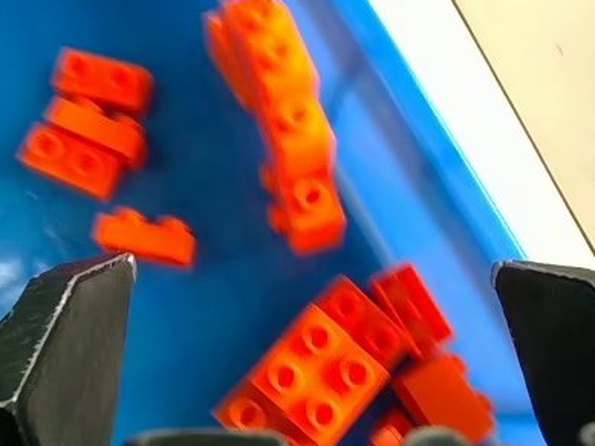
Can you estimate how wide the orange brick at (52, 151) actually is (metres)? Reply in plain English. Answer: The real-world width of the orange brick at (52, 151) is close to 0.016 meters.
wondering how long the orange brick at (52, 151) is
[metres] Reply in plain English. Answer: The overall length of the orange brick at (52, 151) works out to 0.032 meters.
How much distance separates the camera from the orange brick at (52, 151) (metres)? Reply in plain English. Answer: Measured from the camera, the orange brick at (52, 151) is 0.201 meters away.
